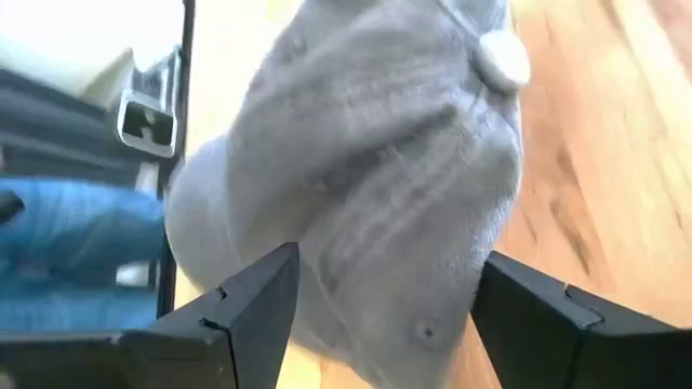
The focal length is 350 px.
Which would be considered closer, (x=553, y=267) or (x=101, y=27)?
(x=553, y=267)

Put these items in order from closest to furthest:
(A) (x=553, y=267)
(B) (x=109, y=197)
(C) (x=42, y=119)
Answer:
1. (A) (x=553, y=267)
2. (B) (x=109, y=197)
3. (C) (x=42, y=119)

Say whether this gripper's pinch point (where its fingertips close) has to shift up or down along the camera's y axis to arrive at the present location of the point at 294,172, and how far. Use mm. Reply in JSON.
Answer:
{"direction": "up", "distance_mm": 26}

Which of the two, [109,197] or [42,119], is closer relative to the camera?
[109,197]

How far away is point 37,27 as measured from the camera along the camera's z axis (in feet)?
7.689

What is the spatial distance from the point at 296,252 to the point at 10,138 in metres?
2.168

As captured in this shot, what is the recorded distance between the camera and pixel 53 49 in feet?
8.231

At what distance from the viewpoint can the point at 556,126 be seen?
5.95 inches

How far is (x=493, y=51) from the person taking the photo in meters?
0.088

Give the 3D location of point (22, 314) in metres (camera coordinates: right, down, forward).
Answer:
(-0.556, 0.202, 0.582)

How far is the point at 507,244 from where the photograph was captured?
0.149 m

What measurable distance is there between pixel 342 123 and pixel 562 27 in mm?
133

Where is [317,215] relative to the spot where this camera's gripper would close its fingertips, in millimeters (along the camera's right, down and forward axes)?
(-21, -12, 0)

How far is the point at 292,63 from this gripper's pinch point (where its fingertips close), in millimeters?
68

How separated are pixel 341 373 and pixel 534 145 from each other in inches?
5.63

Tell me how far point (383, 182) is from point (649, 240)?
10.4 centimetres

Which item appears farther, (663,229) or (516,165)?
(663,229)

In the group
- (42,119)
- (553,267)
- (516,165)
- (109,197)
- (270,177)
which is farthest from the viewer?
(42,119)

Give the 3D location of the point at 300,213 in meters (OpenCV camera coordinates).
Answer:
(-0.017, 0.006, 0.112)

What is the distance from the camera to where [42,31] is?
238.0 cm

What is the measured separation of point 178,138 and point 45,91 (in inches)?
78.94

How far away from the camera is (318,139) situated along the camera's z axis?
10.1cm

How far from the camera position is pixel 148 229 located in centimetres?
79.9

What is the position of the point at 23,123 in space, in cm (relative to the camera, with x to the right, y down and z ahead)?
(-154.2, -33.6, 161.7)

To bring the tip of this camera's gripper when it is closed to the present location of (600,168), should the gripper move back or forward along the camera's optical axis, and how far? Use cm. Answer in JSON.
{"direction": "forward", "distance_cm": 2.9}

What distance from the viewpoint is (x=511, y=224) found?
15.0 centimetres

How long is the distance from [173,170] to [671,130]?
1.073ft
